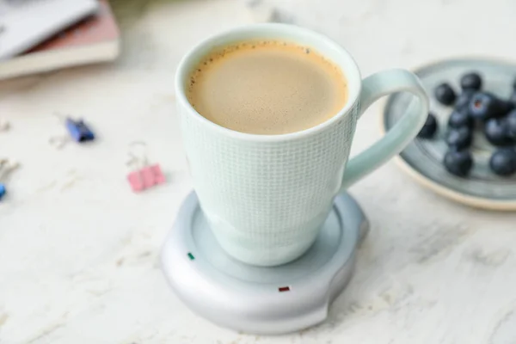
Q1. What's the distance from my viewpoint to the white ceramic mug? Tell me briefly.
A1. The range from the camera to the white ceramic mug is 0.379 m.

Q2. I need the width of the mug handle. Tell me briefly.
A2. In reality, the mug handle is 0.028 m wide.

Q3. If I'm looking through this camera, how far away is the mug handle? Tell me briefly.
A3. The mug handle sits 0.424 m from the camera.

